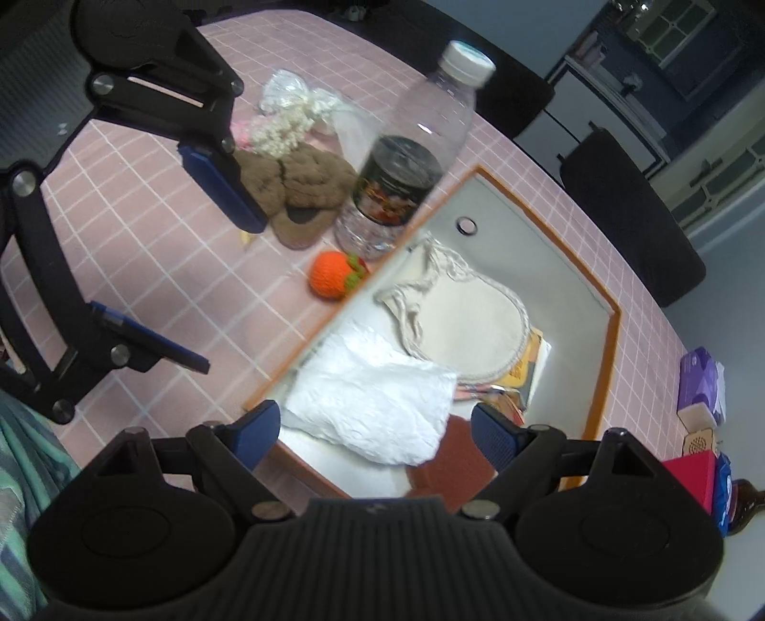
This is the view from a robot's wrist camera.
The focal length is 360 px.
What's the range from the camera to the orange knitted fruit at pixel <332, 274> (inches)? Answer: It's about 11.4 inches away.
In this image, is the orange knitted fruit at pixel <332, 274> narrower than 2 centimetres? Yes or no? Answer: No.
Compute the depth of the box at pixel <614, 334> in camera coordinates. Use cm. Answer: The camera is 28.8 centimetres from the box at pixel <614, 334>.
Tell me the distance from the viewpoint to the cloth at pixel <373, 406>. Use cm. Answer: 25.0 centimetres, roughly.
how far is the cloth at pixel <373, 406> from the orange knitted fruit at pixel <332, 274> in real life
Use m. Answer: Roughly 0.112 metres in a straight line.
